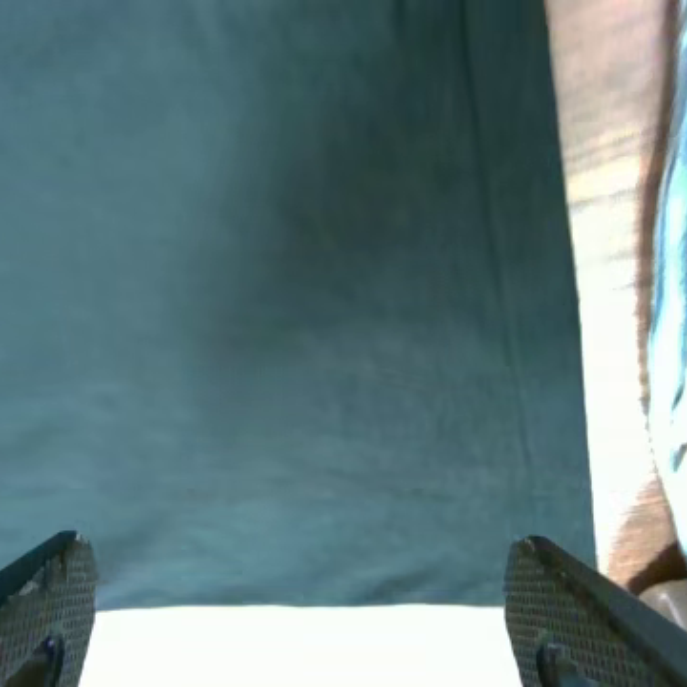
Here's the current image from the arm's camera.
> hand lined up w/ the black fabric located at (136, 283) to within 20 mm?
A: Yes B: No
B
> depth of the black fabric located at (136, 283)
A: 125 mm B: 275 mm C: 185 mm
C
